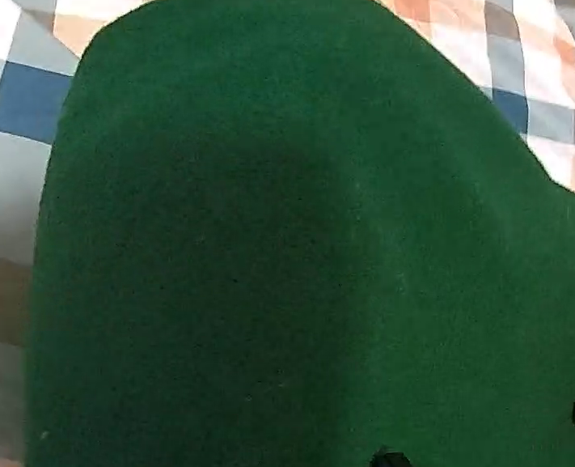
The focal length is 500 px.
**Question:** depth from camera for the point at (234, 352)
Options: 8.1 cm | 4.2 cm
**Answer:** 8.1 cm

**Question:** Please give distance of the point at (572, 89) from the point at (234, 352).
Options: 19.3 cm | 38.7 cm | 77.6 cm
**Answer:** 38.7 cm

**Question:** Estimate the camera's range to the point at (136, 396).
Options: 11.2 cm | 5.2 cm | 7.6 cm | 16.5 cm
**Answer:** 7.6 cm

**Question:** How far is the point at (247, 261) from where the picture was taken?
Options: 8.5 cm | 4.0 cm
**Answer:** 8.5 cm

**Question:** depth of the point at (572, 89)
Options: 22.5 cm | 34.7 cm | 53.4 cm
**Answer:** 34.7 cm

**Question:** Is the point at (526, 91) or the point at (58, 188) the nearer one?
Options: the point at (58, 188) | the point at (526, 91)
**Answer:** the point at (58, 188)

